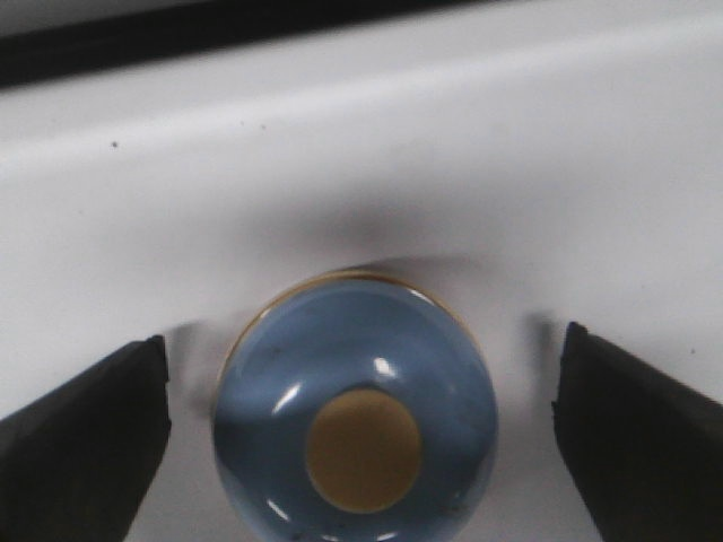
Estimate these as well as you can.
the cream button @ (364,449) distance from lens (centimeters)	9.7
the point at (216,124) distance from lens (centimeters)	14.7
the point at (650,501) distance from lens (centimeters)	7.7
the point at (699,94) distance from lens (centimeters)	15.3
